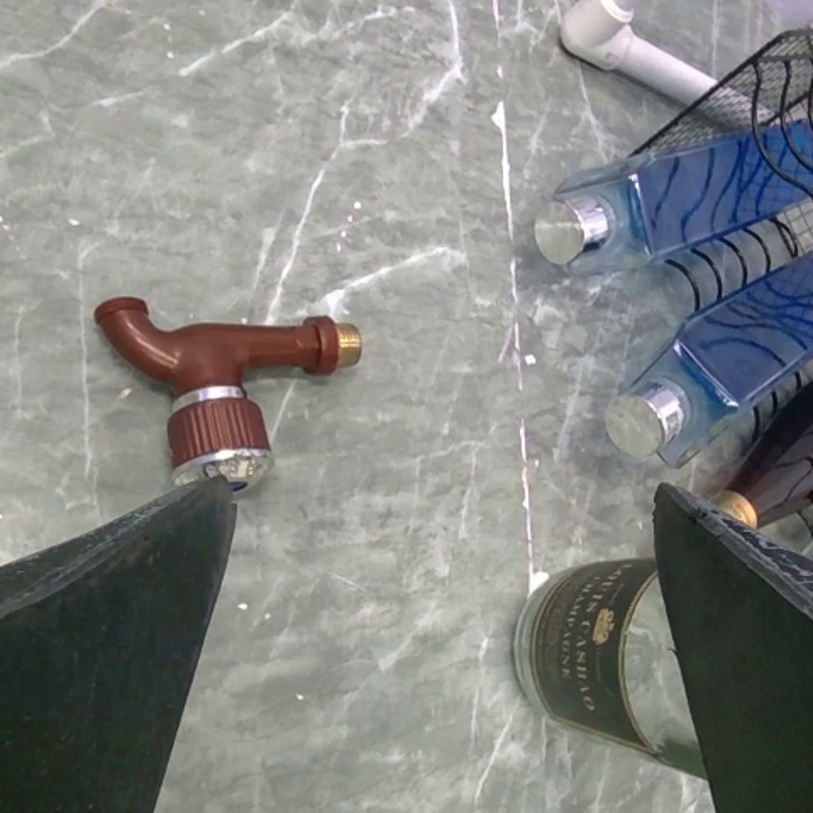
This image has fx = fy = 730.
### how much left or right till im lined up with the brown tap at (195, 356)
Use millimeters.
left 105 millimeters

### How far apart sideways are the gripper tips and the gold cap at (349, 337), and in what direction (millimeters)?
left 50 millimeters

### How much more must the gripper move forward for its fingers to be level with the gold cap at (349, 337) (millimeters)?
155 millimeters

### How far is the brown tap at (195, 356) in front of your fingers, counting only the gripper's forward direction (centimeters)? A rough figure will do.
12 centimeters

